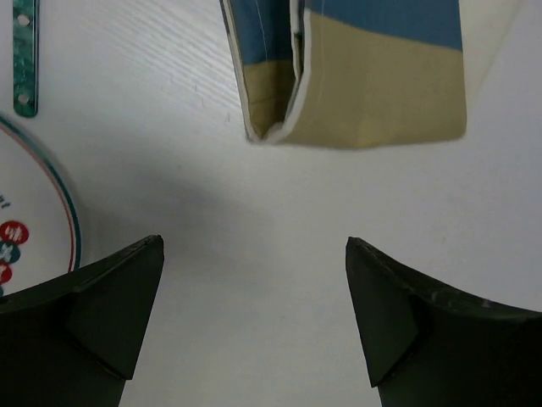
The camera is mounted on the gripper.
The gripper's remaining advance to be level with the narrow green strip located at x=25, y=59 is 11.8cm.
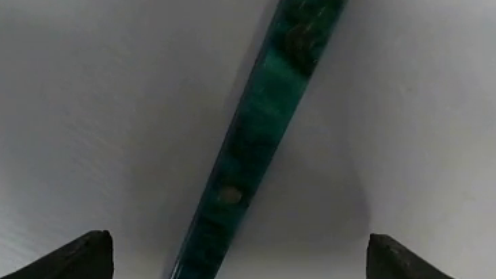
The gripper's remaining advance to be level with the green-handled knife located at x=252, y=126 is 1.2cm.
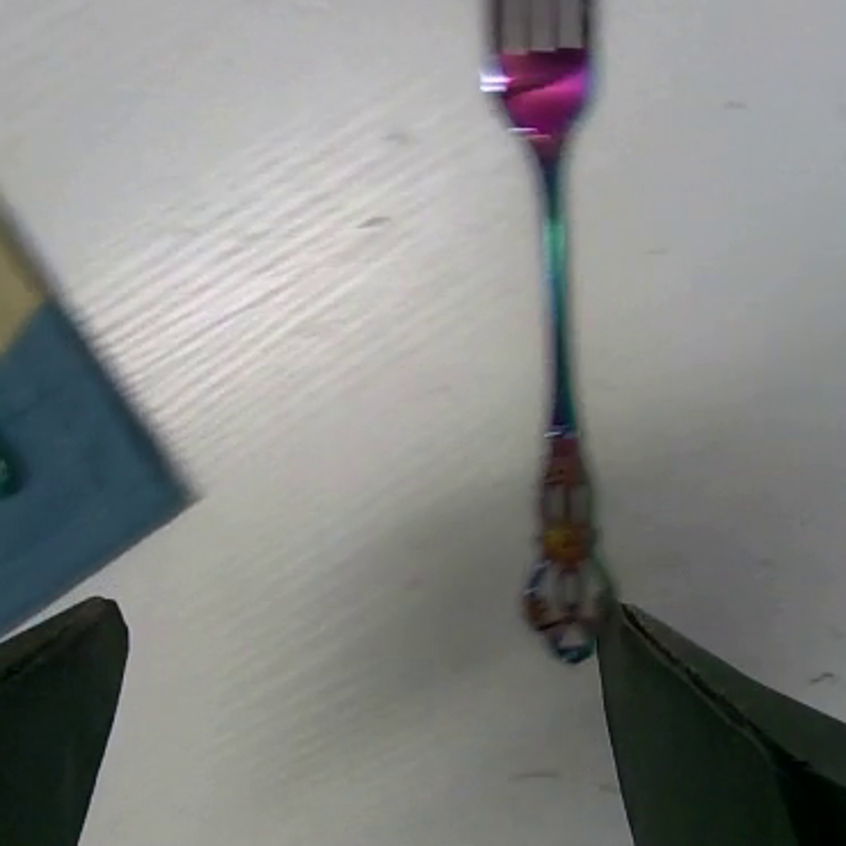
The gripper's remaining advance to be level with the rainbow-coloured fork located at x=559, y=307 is 10.9cm.
